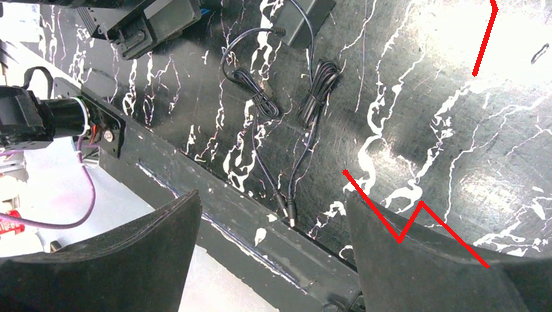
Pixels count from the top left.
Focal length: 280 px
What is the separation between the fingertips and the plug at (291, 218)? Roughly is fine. 17 cm
